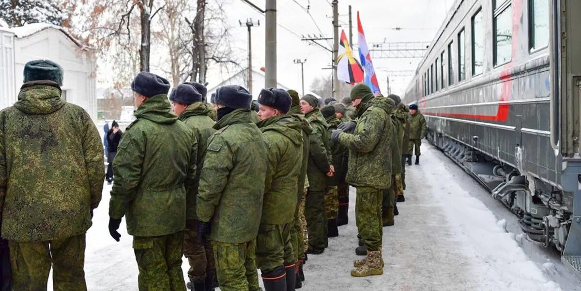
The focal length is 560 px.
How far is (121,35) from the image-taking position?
60.4ft

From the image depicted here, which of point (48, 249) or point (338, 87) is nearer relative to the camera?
point (48, 249)

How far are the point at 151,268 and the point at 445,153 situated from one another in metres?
13.2

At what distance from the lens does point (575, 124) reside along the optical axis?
4246 millimetres

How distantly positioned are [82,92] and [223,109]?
47.9 feet

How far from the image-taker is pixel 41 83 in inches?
139

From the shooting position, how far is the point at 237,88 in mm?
3980

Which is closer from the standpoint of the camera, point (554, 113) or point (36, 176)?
point (36, 176)

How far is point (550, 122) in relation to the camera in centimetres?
441

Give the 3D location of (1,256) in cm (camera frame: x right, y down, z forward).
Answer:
(-191, 73, 372)

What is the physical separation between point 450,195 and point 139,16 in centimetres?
1308

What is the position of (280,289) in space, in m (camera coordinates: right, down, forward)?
(-0.07, 1.05, 4.10)

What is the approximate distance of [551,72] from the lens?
434cm

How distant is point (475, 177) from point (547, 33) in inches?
284

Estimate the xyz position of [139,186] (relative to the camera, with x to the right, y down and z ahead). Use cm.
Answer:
(-101, 28, 377)

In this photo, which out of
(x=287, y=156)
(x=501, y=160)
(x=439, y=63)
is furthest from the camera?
(x=439, y=63)

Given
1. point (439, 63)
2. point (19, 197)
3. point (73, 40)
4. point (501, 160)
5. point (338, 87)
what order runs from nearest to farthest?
point (19, 197) → point (501, 160) → point (439, 63) → point (73, 40) → point (338, 87)

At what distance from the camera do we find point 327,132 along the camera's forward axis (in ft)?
20.6

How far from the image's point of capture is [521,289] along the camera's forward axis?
4.77 metres

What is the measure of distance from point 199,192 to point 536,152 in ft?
10.3

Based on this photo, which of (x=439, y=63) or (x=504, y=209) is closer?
(x=504, y=209)

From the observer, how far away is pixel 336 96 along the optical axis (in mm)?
22953

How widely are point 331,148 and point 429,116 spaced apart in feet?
35.1
